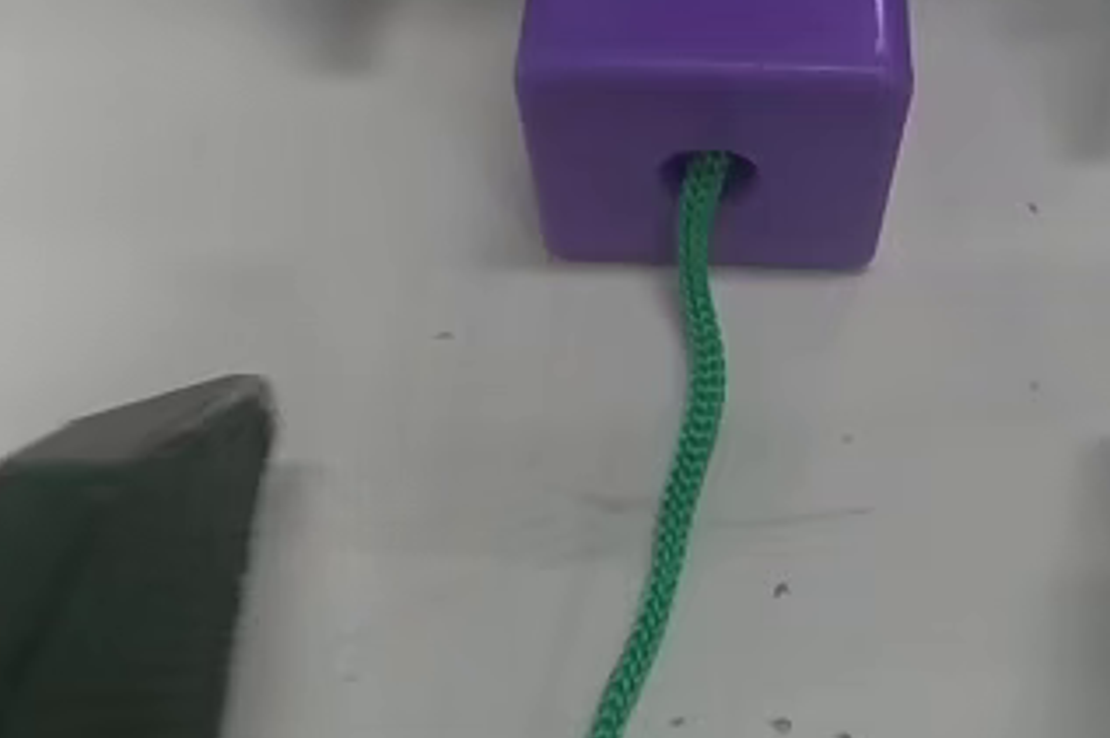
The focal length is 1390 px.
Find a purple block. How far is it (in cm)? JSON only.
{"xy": [716, 1], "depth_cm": 9.6}
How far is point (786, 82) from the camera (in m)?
0.093
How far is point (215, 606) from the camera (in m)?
0.088
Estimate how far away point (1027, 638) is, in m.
0.102
